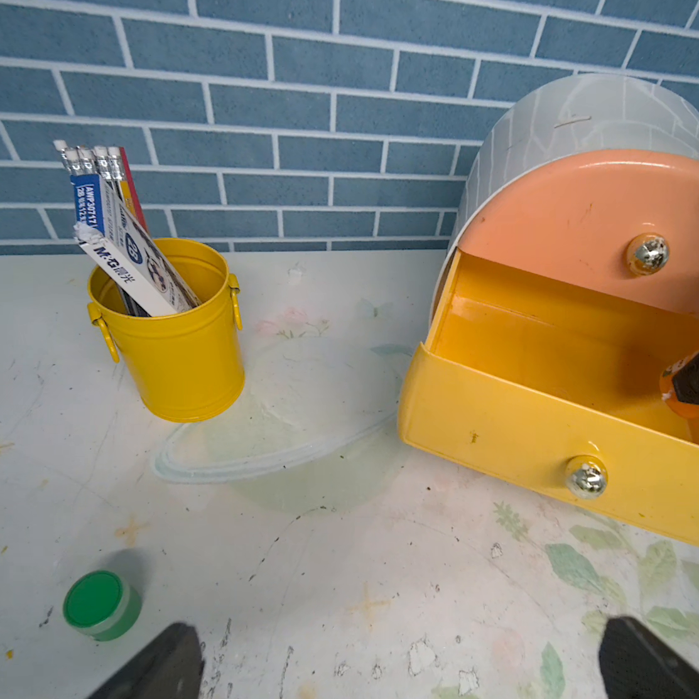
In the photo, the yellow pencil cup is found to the left of the gripper.
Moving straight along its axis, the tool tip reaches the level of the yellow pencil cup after 237 mm.
